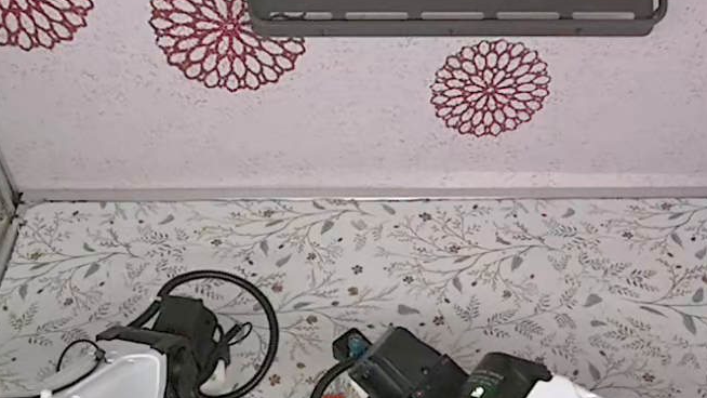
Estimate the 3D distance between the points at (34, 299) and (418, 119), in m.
0.60
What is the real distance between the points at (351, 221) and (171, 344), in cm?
55.0
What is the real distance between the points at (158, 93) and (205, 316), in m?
0.45
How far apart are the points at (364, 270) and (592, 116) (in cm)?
40.7
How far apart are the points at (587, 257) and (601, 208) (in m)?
0.11
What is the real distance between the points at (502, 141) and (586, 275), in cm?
24.1
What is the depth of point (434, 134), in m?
1.21
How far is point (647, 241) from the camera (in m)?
1.19
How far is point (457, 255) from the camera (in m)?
1.17
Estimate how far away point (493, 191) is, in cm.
127.2
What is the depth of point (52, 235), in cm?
118.7
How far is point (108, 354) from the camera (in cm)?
66.1
